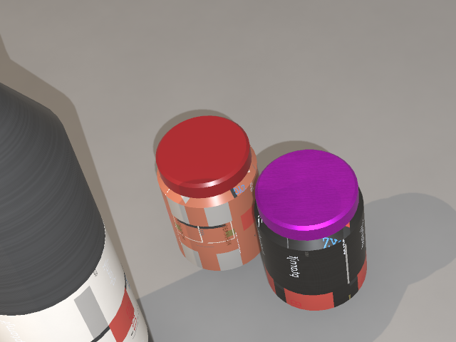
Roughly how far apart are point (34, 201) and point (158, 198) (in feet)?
0.969

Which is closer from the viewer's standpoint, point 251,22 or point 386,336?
point 386,336

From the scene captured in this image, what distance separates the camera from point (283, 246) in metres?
0.589

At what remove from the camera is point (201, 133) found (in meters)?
0.631

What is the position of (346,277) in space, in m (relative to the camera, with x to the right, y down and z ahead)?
(0.080, 0.072, 0.621)

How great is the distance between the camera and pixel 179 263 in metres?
0.691

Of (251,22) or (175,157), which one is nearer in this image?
(175,157)

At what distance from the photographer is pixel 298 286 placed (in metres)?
0.620

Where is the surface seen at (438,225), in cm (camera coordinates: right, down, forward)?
(15.5, 4.0, 67.9)

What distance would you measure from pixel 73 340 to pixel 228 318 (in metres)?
0.158

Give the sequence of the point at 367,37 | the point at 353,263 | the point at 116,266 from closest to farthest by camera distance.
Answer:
the point at 116,266 < the point at 353,263 < the point at 367,37

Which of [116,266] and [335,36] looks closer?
[116,266]

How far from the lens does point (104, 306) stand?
0.528 m

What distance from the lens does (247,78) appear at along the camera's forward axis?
31.70 inches

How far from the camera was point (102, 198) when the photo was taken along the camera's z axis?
0.742 m

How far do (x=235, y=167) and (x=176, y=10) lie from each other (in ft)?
1.029

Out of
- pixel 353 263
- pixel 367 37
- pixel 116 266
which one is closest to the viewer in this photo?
pixel 116 266

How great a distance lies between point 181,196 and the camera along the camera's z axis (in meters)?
0.620

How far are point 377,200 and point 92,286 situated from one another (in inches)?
10.69

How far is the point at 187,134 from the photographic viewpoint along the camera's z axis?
0.633 m

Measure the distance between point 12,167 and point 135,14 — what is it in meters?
0.474

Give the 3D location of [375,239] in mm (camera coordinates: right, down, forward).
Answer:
(108, 51, 679)

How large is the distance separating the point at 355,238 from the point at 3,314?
23.0cm
